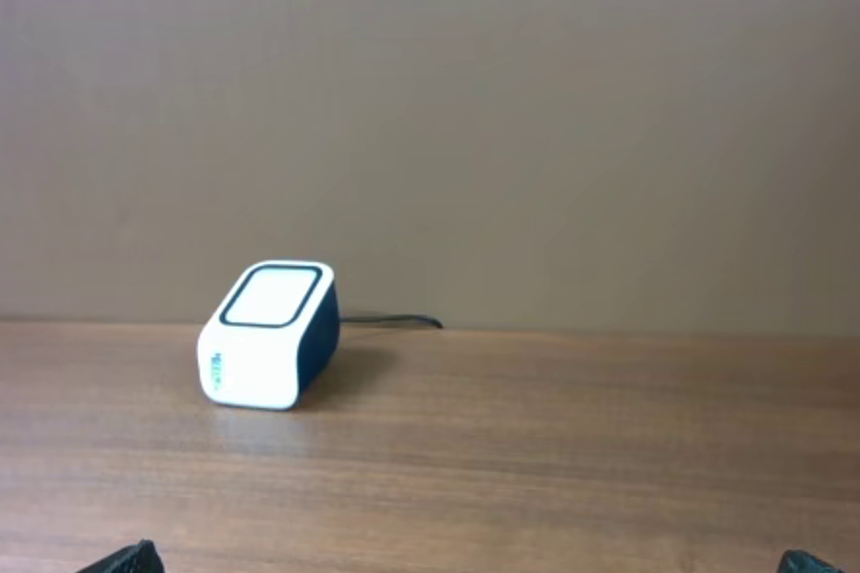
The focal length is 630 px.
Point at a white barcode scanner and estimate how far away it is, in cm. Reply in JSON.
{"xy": [268, 338], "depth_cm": 49.4}
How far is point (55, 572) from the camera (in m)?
0.357
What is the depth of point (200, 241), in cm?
64.4
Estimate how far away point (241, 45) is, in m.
0.550
